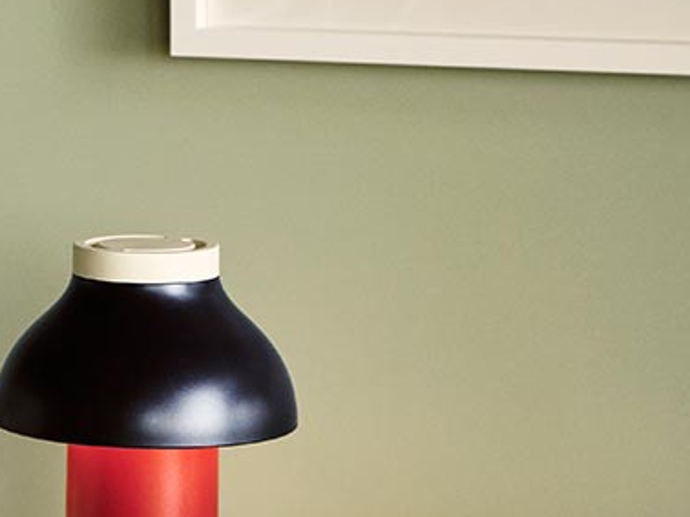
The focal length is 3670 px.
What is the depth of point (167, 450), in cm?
168.8
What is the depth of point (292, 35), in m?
1.864
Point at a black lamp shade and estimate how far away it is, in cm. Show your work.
Location: (146, 369)
Endpoints: (0, 369), (289, 377)
Span in pixels = √((289 − 0)² + (377 − 369)²) = 289 px
Real span ≈ 13.2 cm
Distance from the camera = focal length × real span ÷ span in pixels = 3670 × 13.2 ÷ 289 = 167.6 cm
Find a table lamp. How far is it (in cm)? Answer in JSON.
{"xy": [143, 459], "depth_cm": 170.6}
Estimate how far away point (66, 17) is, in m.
1.931
